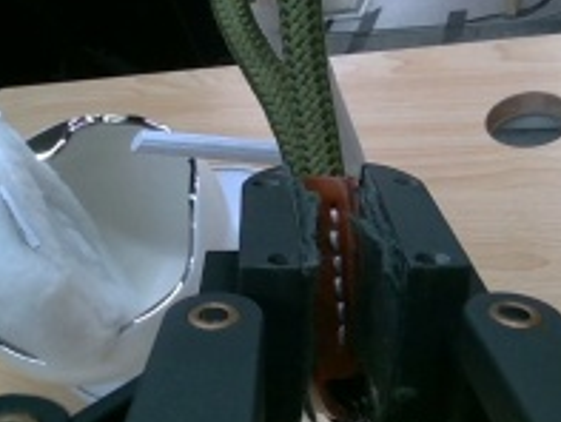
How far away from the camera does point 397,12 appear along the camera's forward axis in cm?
170.0

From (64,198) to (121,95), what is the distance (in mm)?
290

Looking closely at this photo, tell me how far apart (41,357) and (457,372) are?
0.219 meters

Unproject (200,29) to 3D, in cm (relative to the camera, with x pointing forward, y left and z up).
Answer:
(146.0, 19.0, 43.3)

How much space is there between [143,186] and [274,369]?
0.843ft

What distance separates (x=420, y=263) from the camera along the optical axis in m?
0.075

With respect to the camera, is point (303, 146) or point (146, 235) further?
point (146, 235)

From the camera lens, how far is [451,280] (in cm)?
7.6

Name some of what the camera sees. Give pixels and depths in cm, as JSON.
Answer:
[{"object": "thin side peg", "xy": [203, 143], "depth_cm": 19.0}]

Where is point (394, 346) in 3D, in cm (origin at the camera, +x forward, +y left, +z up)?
(7.9, -1.4, -1.7)

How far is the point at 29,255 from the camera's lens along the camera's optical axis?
212 millimetres

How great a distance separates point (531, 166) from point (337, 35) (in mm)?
1456

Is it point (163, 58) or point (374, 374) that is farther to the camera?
point (163, 58)

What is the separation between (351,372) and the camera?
0.303 feet

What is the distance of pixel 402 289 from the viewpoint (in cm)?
7.6

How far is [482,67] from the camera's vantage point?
16.21 inches

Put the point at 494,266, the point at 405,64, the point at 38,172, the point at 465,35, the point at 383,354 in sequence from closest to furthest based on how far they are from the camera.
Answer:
the point at 383,354 < the point at 38,172 < the point at 494,266 < the point at 405,64 < the point at 465,35

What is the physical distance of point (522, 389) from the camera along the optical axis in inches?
2.39
